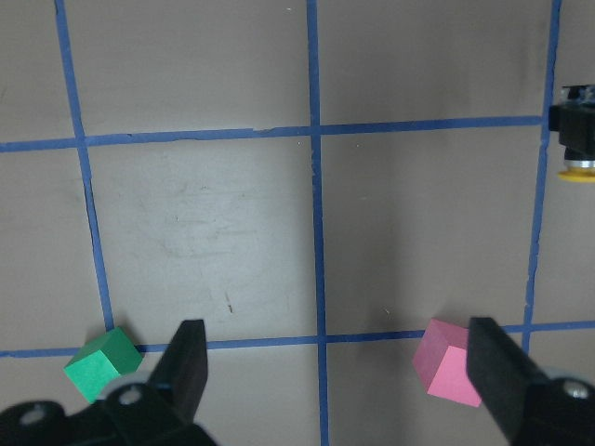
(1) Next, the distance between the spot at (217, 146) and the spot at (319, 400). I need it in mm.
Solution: ~321 millimeters
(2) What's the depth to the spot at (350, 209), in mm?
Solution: ~465 millimeters
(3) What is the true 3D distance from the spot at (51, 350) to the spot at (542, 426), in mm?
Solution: ~544 millimeters
